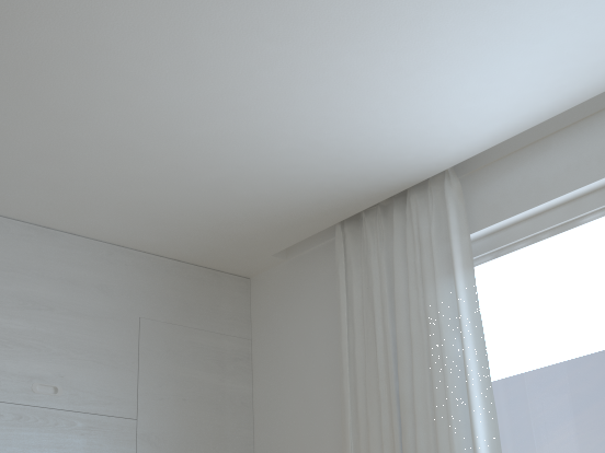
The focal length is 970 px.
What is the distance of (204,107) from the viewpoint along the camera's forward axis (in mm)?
3136

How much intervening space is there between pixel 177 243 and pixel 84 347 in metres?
0.60

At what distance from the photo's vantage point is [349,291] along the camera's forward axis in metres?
3.95

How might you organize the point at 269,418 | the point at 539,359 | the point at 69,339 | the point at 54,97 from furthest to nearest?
1. the point at 269,418
2. the point at 69,339
3. the point at 539,359
4. the point at 54,97

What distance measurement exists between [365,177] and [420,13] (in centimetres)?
103

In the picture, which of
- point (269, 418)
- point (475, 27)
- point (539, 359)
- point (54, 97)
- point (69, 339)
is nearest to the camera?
point (475, 27)

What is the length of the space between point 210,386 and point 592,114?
1.98 metres

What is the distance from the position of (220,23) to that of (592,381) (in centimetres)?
165

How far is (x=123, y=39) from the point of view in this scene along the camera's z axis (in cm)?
277

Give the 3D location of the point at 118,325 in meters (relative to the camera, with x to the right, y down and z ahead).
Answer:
(-0.76, 0.41, 4.01)

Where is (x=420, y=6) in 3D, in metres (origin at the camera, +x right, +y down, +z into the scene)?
(0.33, -0.61, 2.69)

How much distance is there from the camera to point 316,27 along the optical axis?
276cm

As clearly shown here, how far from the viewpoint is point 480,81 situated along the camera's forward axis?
3.07 metres

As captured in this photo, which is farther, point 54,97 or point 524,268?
point 524,268

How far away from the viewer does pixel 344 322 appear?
390 cm

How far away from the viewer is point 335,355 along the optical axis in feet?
13.1

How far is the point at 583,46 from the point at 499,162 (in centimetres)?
73

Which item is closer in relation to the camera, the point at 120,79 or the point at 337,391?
the point at 120,79

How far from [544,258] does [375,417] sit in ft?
2.84

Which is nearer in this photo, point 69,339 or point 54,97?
point 54,97

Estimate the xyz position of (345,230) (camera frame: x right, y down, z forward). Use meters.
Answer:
(0.18, 0.02, 4.04)

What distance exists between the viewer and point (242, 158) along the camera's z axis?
136 inches

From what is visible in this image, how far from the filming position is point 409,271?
3.68 meters
